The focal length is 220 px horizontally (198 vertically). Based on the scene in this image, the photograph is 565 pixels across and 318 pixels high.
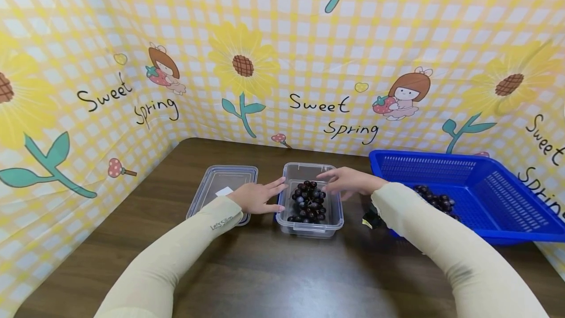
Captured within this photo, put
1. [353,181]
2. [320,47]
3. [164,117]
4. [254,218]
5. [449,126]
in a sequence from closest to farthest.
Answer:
[353,181] < [320,47] < [254,218] < [449,126] < [164,117]

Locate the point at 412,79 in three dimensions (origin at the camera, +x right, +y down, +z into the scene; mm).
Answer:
(303, -206, 492)

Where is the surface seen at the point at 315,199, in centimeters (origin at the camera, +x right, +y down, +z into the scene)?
(7.8, 10.6, 51.3)

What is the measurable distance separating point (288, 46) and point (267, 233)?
46.1cm

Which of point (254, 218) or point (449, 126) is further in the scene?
point (449, 126)

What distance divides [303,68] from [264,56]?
0.092 m

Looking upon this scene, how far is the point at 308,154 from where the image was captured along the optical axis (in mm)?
750

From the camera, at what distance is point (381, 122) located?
605 millimetres

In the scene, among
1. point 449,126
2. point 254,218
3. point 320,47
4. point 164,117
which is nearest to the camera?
point 320,47

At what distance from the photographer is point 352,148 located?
0.704 metres

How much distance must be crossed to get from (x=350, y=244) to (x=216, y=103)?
0.548 meters

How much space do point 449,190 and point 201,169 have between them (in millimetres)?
739

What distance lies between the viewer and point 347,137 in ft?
2.167

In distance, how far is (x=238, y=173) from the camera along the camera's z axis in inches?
25.24

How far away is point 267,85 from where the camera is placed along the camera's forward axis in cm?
55.7

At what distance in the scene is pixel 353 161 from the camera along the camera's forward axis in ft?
2.335

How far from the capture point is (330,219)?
527 mm

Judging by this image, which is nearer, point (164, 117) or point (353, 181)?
point (353, 181)

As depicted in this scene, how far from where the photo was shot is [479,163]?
569 millimetres

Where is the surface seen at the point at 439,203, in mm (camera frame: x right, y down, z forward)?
(372, 117, 498)

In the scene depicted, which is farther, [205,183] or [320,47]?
[205,183]

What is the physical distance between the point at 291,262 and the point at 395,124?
18.95 inches

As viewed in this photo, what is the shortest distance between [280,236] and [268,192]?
0.115 metres
